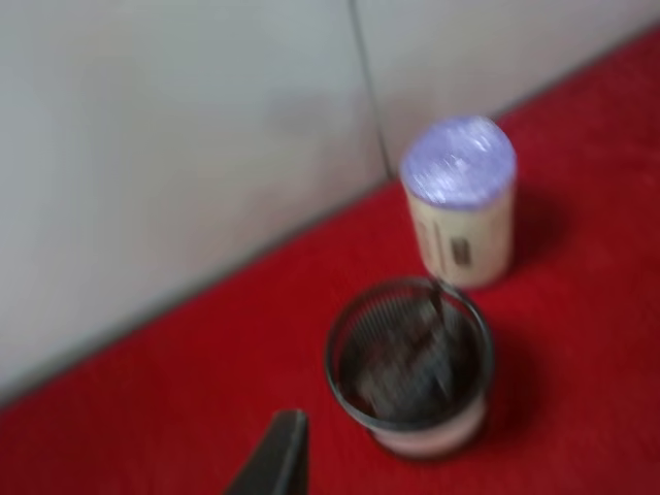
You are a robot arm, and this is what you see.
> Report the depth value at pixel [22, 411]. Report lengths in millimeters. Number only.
440
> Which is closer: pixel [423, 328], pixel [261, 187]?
pixel [423, 328]
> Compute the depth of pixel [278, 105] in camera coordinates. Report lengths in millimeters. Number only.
375
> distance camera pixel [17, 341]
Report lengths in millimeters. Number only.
420
